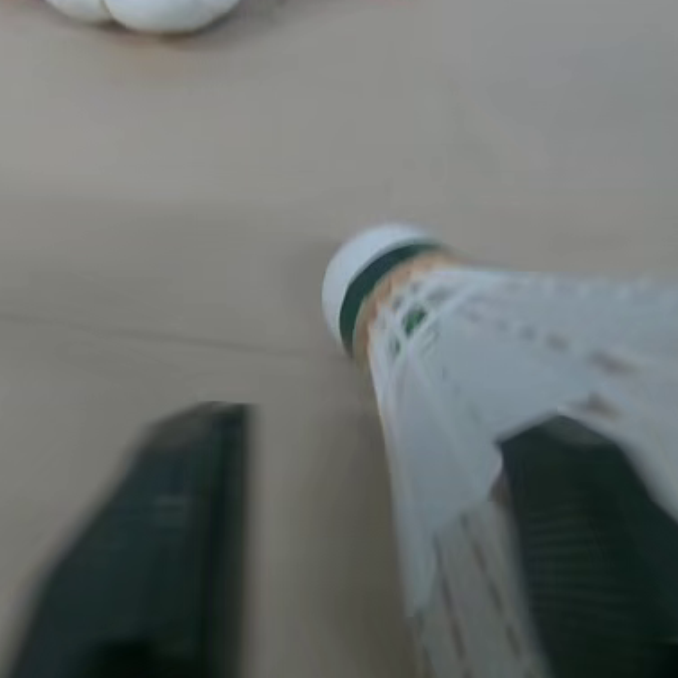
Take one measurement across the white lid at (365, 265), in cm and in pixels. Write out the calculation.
Physical span: about 2.2 cm
Opposite edges: (323, 311), (402, 225)
Span in pixels = sqrt((402 - 323)^2 + (311 - 225)^2) = 117 px
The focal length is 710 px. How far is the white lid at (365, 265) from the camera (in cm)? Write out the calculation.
Distance = focal length * physical span / span in pixels = 710 * 2.2 / 117 = 13.4 cm
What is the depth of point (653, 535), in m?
0.064
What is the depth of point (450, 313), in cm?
10.7
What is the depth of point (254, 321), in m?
0.140
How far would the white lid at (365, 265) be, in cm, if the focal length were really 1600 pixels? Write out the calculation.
Distance = focal length * physical span / span in pixels = 1600 * 2.2 / 117 = 30.1 cm
